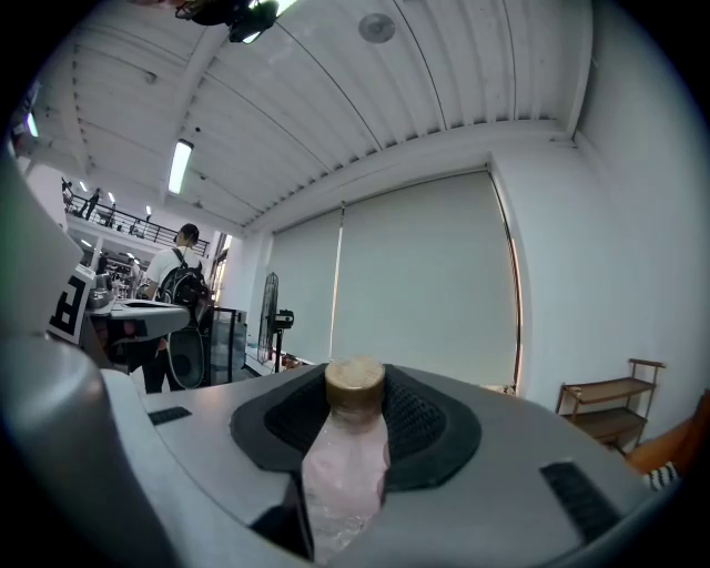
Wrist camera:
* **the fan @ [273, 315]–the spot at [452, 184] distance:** 2.05 m
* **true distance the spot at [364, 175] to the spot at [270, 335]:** 1.87 m
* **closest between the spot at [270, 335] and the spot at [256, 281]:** the spot at [270, 335]
